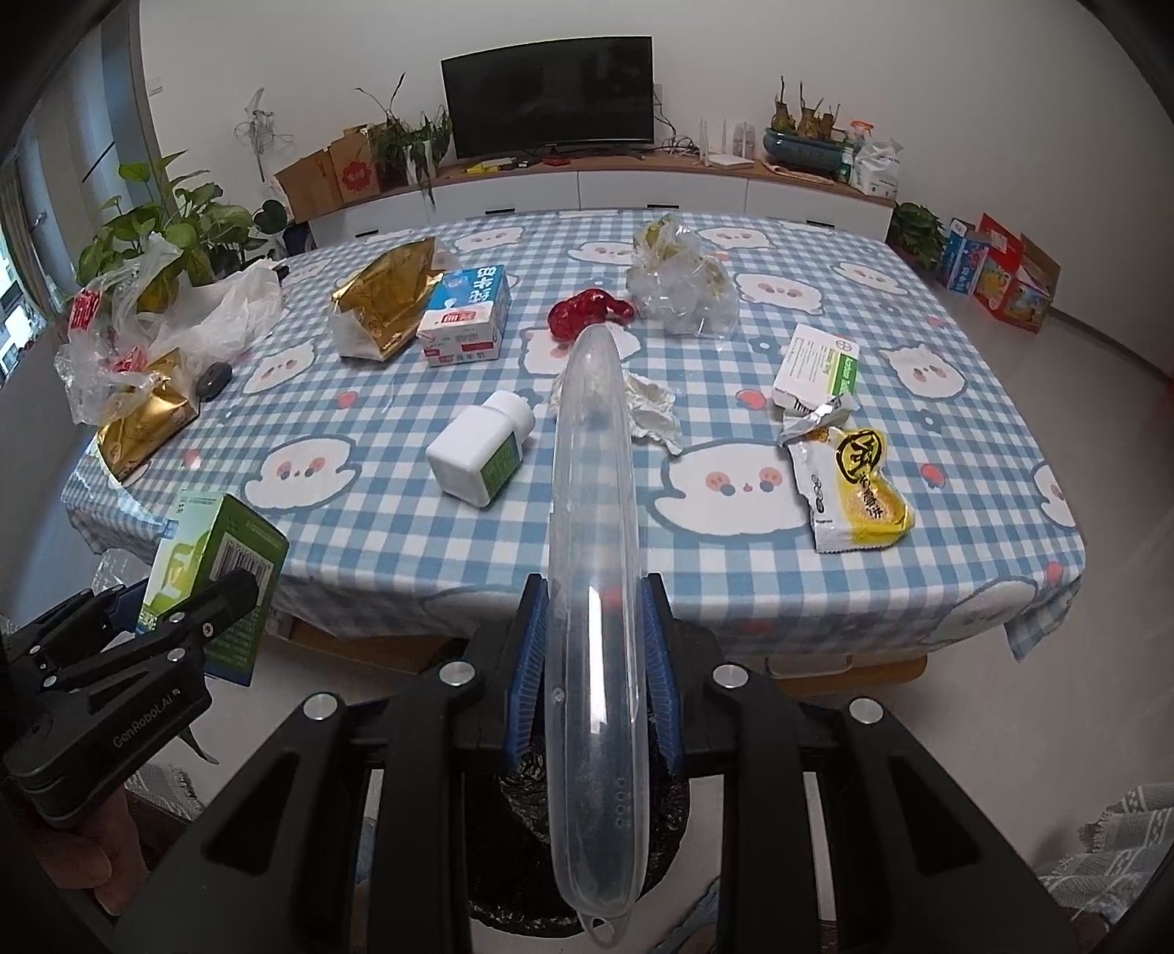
> Which has less clearance from the photo's top edge, the red crumpled wrapper at [588, 312] or the yellow snack wrapper at [853, 488]?
the red crumpled wrapper
> To group a napkin with the gold foil bag at [389, 301], which side of the photo, left or right, should it be placed on?
left
